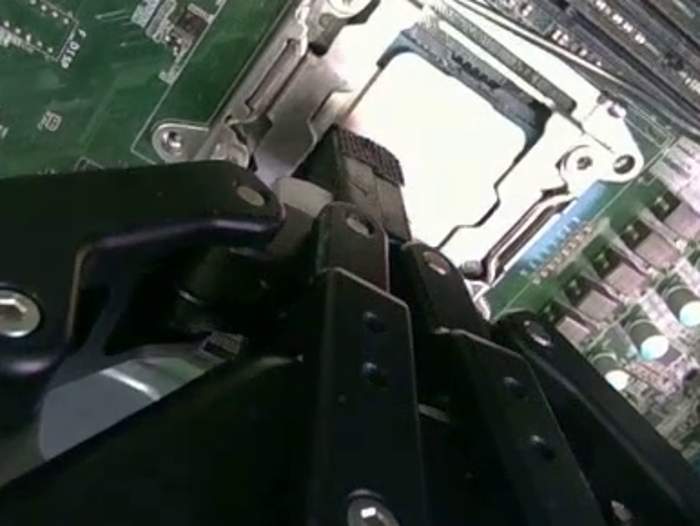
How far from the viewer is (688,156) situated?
0.601 ft

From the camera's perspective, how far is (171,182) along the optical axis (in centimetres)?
10.5

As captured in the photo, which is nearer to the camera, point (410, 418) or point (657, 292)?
point (410, 418)

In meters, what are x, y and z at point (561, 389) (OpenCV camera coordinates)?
(0.032, 0.019, 0.114)

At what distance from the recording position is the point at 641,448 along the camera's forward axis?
10.7cm

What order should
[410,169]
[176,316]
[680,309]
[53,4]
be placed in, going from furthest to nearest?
[680,309], [410,169], [53,4], [176,316]

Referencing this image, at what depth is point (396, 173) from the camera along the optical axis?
0.156 meters

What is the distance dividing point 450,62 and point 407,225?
4.2 centimetres

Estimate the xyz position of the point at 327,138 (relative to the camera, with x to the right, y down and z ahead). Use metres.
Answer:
(-0.005, -0.027, 0.156)

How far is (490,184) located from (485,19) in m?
0.039

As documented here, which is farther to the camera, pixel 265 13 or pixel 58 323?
pixel 265 13

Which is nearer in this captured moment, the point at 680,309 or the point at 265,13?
the point at 265,13

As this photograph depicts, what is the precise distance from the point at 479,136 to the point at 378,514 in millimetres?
113

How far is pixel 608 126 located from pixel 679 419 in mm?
111

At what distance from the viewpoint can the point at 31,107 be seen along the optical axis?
158 mm

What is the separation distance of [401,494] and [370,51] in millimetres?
105

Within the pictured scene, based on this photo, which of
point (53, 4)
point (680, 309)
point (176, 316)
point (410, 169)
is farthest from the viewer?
point (680, 309)

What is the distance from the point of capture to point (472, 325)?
11.7 centimetres

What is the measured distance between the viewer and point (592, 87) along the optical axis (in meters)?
0.169

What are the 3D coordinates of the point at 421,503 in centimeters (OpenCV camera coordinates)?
(0.7, 2.3, 7.3)

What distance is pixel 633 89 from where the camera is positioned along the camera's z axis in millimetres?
170

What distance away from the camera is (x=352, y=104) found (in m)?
0.158

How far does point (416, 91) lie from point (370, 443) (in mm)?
99
